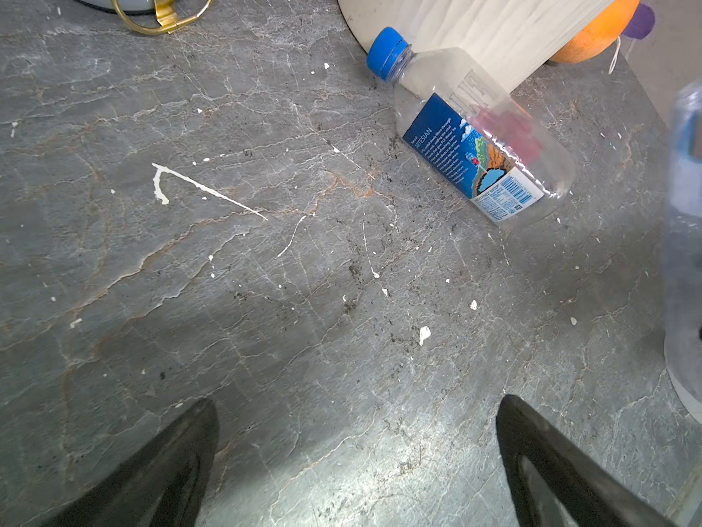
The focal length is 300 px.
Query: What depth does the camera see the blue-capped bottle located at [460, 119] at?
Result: Maybe 20.6 cm.
